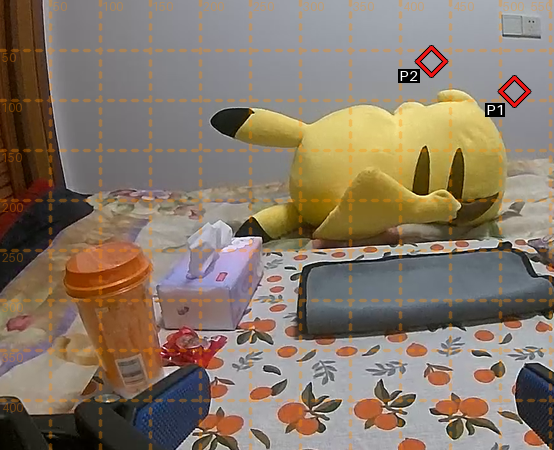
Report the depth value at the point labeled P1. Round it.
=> The camera depth at the point labeled P1 is 170 cm.
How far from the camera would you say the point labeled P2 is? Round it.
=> Measured from the camera, the point labeled P2 is 171 cm away.
